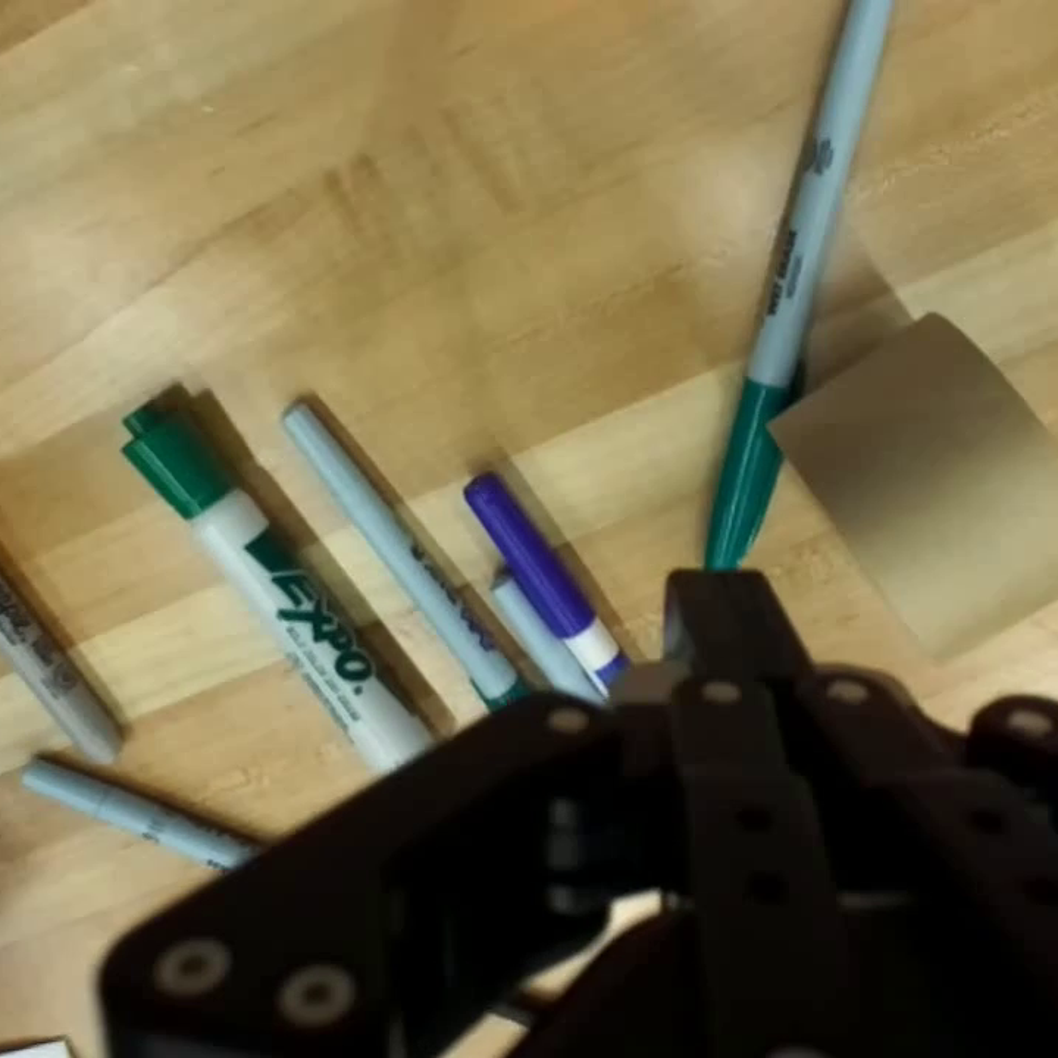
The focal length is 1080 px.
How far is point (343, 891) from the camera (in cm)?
9.2
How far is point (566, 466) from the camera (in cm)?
27.2
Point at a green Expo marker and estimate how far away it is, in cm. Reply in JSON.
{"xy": [168, 450], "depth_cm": 25.8}
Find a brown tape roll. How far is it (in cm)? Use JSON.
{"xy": [919, 445], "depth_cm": 20.7}
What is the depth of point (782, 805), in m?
0.098
